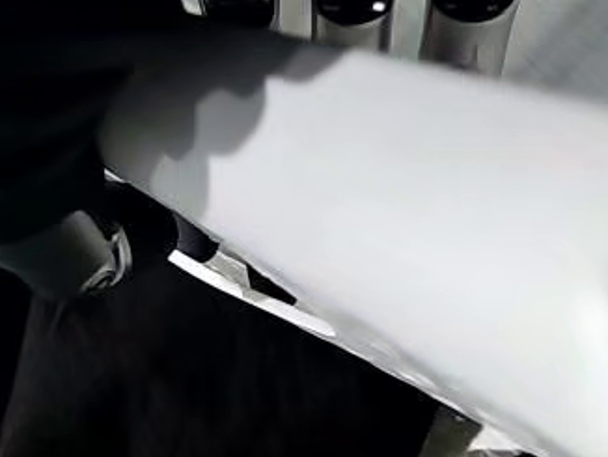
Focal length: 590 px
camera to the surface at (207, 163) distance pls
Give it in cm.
Approximately 6.9 centimeters.

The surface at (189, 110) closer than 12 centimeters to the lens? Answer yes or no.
Yes.

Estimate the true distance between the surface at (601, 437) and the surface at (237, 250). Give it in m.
Approximately 0.045 meters.

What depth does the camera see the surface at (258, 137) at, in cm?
Approximately 6.5 centimeters.

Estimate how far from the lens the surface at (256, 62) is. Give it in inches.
Approximately 2.6 inches.

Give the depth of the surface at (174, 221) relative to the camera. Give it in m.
Approximately 0.102 meters.

